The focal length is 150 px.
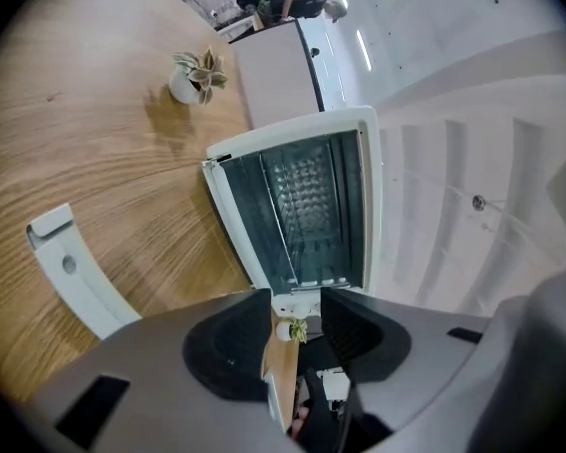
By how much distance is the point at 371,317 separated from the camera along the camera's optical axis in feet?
0.181

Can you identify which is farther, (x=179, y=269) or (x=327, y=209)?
(x=327, y=209)

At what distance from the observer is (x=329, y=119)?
0.155 metres

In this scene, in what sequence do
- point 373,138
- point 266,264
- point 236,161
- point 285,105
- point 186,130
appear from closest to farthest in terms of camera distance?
point 373,138 < point 186,130 < point 236,161 < point 266,264 < point 285,105

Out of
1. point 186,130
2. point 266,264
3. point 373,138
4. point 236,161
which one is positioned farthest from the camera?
point 266,264

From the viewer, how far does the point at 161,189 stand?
0.492ft

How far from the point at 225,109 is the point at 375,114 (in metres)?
0.327

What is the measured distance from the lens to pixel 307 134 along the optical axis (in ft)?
0.569

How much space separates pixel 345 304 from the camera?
7.1 centimetres

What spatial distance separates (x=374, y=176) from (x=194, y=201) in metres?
0.257

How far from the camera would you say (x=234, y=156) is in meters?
0.205

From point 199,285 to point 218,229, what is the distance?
9.6 centimetres

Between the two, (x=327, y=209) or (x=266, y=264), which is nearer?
(x=266, y=264)

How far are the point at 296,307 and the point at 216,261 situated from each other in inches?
8.68

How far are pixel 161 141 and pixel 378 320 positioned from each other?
26.1 cm

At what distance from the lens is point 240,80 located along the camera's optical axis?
1.209 feet

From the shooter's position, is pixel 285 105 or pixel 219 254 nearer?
pixel 219 254

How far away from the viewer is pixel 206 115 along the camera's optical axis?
22.8 centimetres

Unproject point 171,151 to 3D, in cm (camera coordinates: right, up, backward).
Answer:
(-15.0, 9.7, -16.2)

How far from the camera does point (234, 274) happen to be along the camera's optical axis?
0.273 metres

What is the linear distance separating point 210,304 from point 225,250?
19.6cm

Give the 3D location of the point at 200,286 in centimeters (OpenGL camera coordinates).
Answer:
(-11.4, -8.4, -19.0)

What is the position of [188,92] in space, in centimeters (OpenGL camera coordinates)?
(-13.4, 18.0, -14.3)
